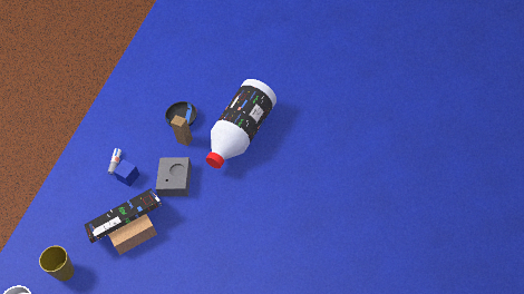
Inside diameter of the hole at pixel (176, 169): 1.0 in
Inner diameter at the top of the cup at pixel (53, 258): 1.7 in
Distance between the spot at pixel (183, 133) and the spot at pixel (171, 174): 3.0 in
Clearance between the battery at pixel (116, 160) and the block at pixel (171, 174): 3.2 in
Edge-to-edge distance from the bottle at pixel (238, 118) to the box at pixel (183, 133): 1.7 in
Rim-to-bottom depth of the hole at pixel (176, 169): 0.2 in
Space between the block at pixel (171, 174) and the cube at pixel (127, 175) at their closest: 1.6 in
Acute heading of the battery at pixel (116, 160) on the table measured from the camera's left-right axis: 81°
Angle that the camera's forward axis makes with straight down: 35°
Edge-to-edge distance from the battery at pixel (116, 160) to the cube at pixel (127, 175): 0.3 in
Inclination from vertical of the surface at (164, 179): 88°
